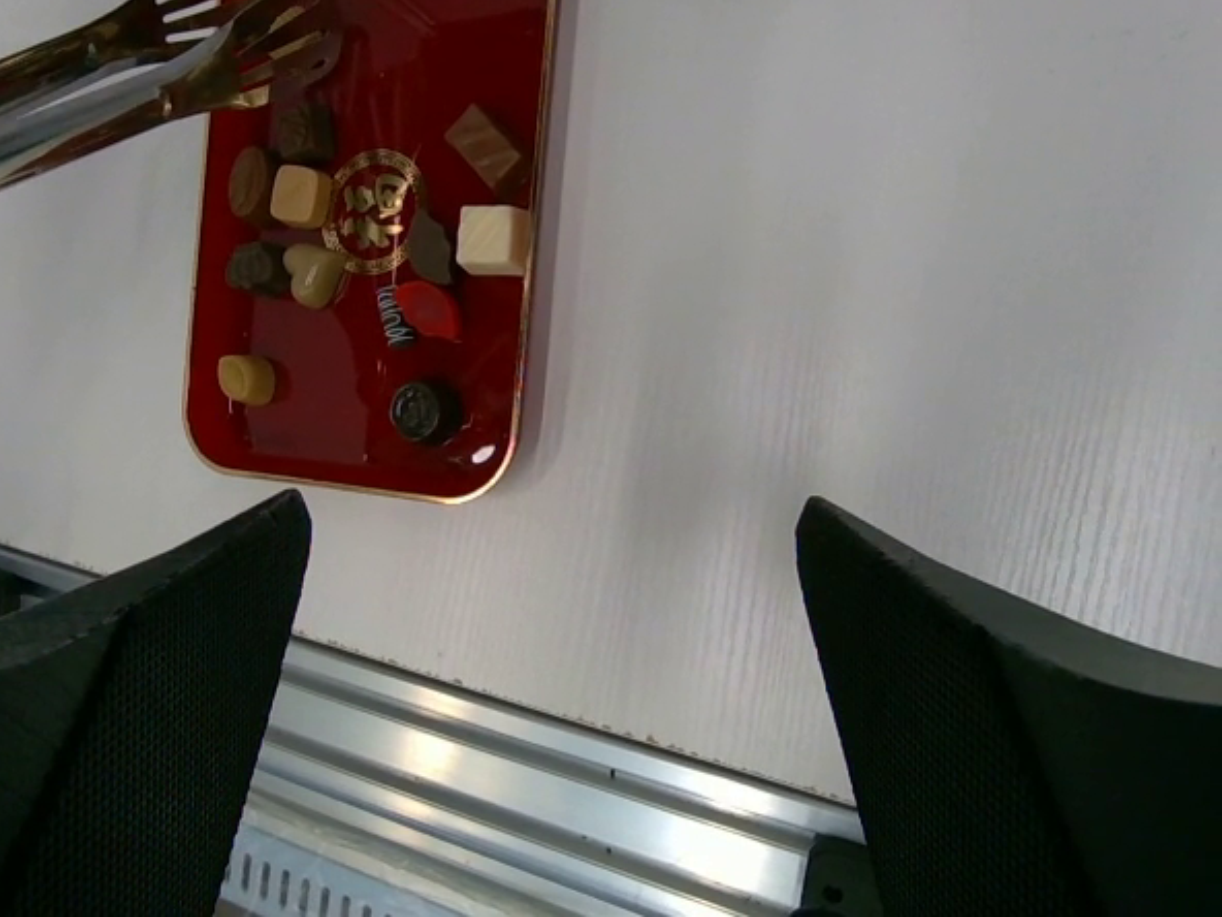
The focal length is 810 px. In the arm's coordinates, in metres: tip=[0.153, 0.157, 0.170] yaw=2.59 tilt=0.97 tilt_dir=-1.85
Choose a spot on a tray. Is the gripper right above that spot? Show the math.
Tray: at (444, 7)
Where the gripper would land: (719, 484)
Offset right in the picture: about -0.115 m
Offset up in the picture: about 0.202 m
Picture right, in the arm's axes = (cos(yaw), sin(yaw)) = (cos(2.59), sin(2.59)) = (-0.852, 0.524)
Picture up, in the arm's axes = (-sin(yaw), cos(yaw)) = (-0.524, -0.852)
Move = offset right * picture right + offset up * picture up = -0.115 * (-0.852, 0.524) + 0.202 * (-0.524, -0.852) = (-0.008, -0.232) m
Goal = tip + move = (0.153, 0.157) + (-0.008, -0.232) = (0.145, -0.075) m
Distance to move = sqrt((-0.008)^2 + (-0.232)^2) = 0.232 m
Lined up (within 0.02 m)? 0.232 >= 0.02, so no
